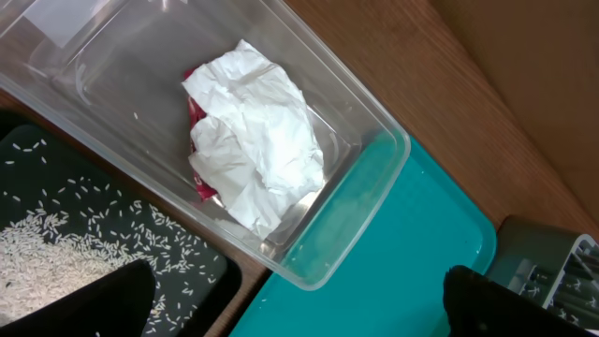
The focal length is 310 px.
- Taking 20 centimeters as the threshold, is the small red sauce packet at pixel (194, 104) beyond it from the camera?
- Yes.
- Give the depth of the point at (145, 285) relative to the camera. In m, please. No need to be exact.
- It's 0.09 meters away.
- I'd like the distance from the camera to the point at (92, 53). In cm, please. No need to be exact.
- Somewhere near 29 centimeters.
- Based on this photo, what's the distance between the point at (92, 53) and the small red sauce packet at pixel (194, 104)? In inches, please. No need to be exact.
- Straight line: 4 inches.
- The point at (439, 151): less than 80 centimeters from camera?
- Yes.
